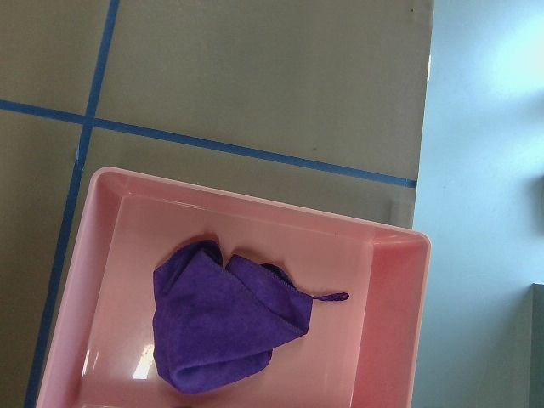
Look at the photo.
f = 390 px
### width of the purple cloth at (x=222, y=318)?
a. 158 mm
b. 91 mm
a

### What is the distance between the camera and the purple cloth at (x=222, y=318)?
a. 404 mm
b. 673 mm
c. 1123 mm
a

